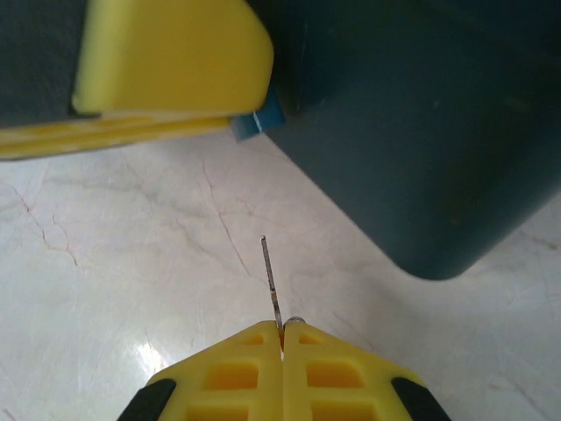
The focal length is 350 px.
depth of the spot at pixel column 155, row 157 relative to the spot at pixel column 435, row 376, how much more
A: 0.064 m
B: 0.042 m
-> A
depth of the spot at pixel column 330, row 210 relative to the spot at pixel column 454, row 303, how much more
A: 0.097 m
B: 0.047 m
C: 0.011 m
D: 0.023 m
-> D
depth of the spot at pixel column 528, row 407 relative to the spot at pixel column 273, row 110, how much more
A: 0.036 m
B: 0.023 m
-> B
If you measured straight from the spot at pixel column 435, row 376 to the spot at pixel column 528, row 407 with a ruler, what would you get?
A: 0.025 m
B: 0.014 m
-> A
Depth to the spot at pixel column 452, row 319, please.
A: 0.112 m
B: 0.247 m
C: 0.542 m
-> A
